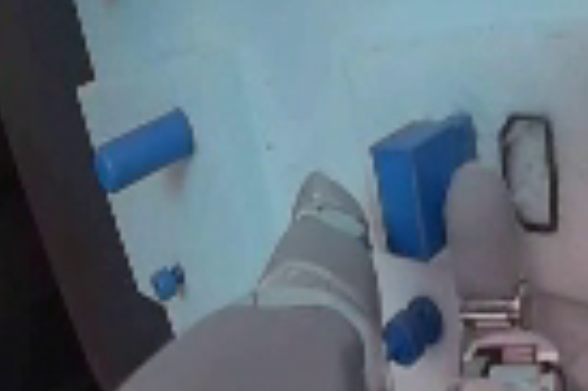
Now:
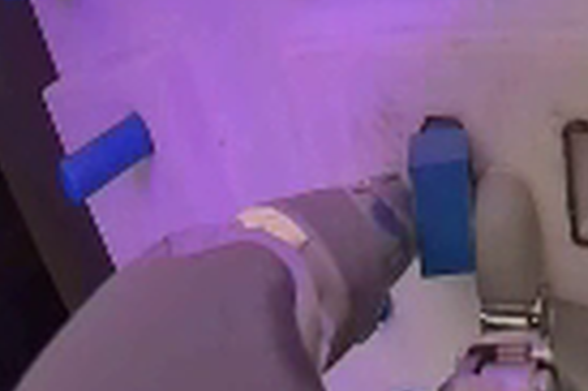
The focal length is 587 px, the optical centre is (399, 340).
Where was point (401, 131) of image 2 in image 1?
[480, 130]
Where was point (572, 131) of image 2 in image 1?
out of view
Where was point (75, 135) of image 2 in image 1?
[110, 128]
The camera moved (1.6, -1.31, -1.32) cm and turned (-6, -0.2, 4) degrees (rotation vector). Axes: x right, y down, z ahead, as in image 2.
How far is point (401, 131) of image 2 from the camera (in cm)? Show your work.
Match in image 1: (480, 130)
Lens distortion: too large to triangulate
Depth by eye ≈ 14.5 cm
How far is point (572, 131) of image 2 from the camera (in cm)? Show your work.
Match in image 1: out of view, so can't triangulate
Depth by eye ≈ 11.5 cm
